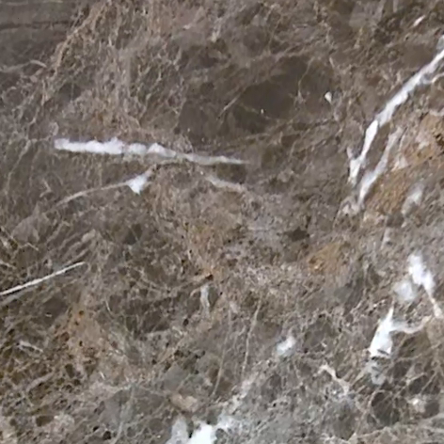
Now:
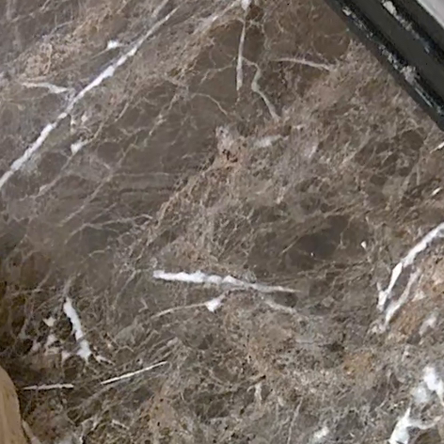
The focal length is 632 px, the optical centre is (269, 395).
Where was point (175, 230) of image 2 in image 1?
[78, 83]
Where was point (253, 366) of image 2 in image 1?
[196, 263]
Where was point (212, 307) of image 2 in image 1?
[136, 187]
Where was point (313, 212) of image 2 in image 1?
[261, 52]
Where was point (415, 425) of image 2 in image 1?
[399, 329]
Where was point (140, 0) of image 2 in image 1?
out of view
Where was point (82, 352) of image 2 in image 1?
out of view
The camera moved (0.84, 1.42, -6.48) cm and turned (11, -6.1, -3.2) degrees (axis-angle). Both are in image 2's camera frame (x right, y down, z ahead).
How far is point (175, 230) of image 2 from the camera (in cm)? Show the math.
Match in image 1: (78, 83)
Lens distortion: small, but non-square pixels can throw off triangulation
Depth: about 37.4 cm
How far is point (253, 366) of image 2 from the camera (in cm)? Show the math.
Match in image 1: (196, 263)
Lens distortion: small, but non-square pixels can throw off triangulation
Depth: about 34.6 cm
